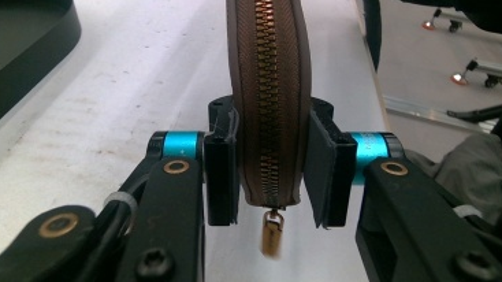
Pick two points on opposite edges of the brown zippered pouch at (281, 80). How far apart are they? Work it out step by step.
Actual size: about 2.3 cm
Edge pixels: (232, 84), (310, 78)
Size in the image = sqrt((310 - 232)^2 + (84 - 78)^2) = 78 px
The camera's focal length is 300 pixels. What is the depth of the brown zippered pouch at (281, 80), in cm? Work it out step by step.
Distance from the camera = focal length * actual size / size in the image = 300 * 2.3 / 78 = 8.8 cm
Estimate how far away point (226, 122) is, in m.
0.090
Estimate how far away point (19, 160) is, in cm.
18.8
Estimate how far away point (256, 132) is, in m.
0.093
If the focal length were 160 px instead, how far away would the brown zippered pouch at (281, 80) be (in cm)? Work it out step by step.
Distance from the camera = focal length * actual size / size in the image = 160 * 2.3 / 78 = 4.7 cm
